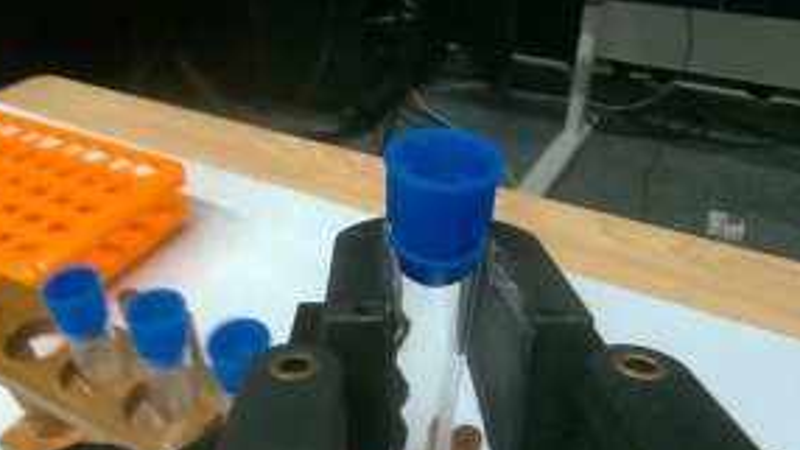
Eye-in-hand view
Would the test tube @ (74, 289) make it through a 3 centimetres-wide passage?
Yes.

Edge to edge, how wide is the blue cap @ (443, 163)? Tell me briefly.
It measures about 1.2 centimetres.

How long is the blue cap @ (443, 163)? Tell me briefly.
1.9 centimetres, roughly.

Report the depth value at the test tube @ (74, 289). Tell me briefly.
Depth: 17.9 centimetres.

